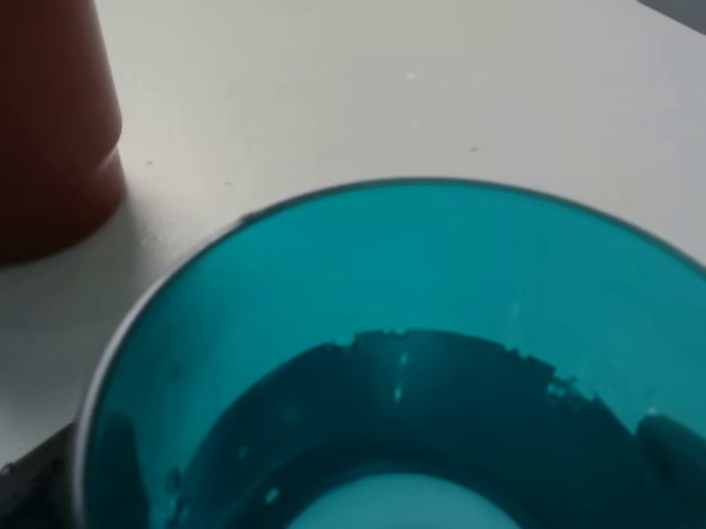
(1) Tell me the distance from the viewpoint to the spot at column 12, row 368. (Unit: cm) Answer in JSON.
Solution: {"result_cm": 18.2}
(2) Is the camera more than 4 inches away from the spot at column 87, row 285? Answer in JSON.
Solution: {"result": true}
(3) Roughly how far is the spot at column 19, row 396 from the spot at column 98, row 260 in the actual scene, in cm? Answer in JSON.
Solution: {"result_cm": 5.0}
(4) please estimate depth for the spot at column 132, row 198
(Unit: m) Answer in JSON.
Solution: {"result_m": 0.231}
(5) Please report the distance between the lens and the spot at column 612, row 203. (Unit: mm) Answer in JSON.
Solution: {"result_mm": 238}
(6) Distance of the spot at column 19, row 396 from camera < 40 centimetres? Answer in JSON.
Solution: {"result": true}
